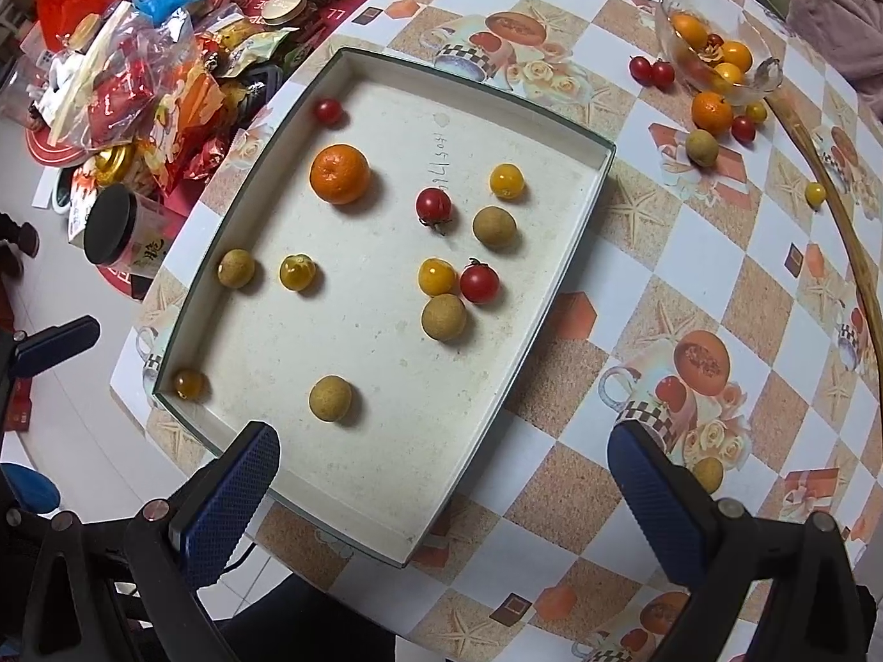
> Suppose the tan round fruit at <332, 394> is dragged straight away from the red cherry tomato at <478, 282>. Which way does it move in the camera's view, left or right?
left
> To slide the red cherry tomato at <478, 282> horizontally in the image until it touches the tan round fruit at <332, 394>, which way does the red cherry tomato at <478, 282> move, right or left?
left
